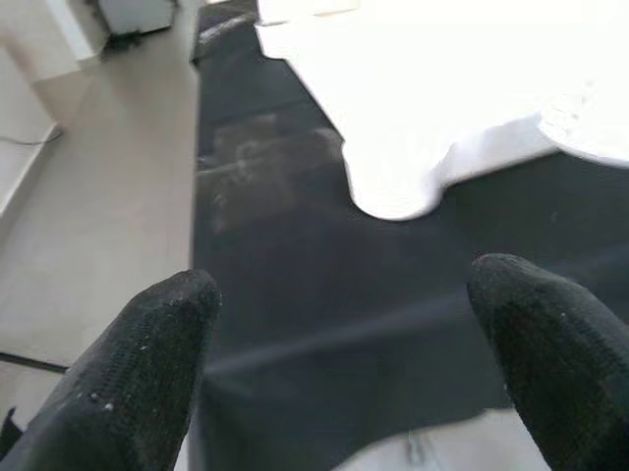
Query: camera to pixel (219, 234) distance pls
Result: Roughly 29.5 cm
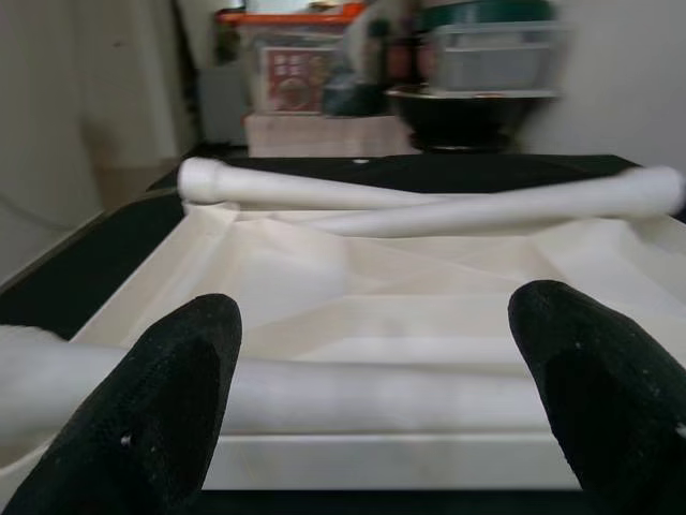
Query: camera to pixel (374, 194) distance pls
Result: Roughly 46.0 cm
